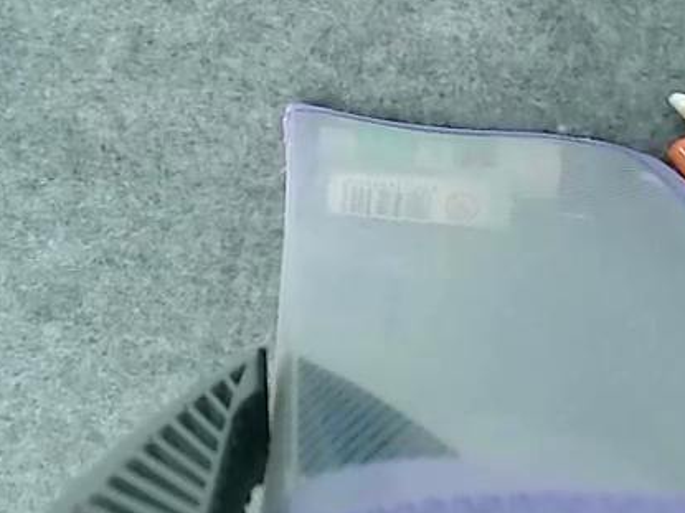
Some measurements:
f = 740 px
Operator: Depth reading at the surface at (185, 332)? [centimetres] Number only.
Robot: 27.1
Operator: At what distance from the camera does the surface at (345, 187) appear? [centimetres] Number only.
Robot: 21.1
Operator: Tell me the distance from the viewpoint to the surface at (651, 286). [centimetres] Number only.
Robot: 19.7
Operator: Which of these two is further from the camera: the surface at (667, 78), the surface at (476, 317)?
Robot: surface at (667, 78)
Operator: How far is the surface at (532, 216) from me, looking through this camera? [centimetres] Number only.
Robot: 20.7
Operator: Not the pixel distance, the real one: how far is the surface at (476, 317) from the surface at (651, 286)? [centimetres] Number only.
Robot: 4.8
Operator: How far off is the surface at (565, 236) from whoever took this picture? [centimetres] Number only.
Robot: 20.5
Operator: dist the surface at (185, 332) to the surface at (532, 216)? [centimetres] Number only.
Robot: 13.3
